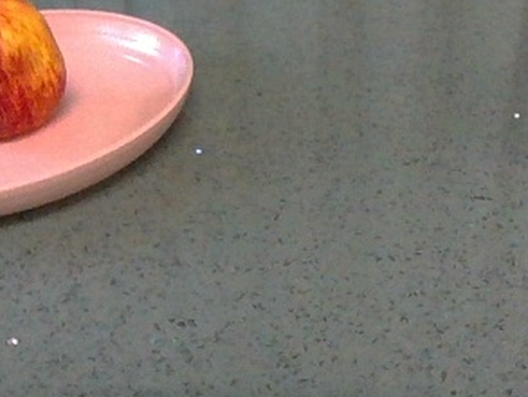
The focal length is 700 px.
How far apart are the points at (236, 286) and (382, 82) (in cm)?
18.4
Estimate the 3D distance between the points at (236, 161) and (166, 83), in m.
0.074
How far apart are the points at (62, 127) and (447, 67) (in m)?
0.224
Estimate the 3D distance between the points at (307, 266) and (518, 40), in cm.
26.5
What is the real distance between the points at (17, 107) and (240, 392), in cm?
18.6
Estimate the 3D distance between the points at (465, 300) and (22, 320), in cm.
16.6
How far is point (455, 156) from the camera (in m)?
0.349
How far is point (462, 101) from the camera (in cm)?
39.5
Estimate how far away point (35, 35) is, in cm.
33.1
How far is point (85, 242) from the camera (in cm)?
29.6
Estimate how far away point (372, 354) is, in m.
0.245
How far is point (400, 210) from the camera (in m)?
0.313
